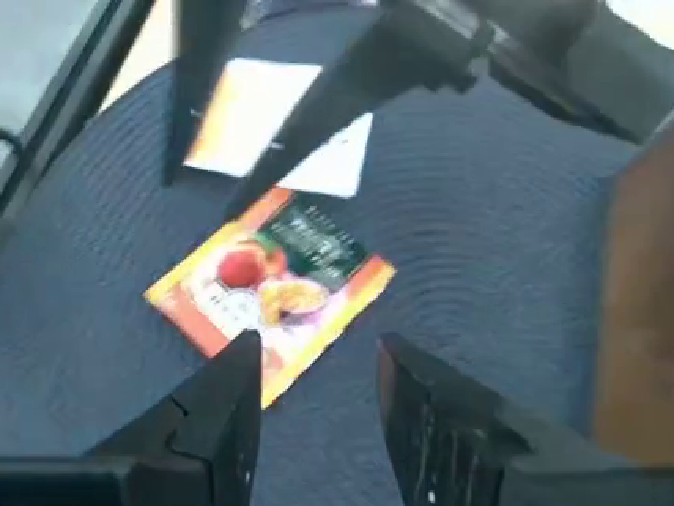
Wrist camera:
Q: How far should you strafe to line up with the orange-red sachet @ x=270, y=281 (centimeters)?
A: For the orange-red sachet @ x=270, y=281: 1.2 centimeters left.
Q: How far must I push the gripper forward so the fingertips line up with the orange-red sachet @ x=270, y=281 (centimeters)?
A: About 9.6 centimeters.
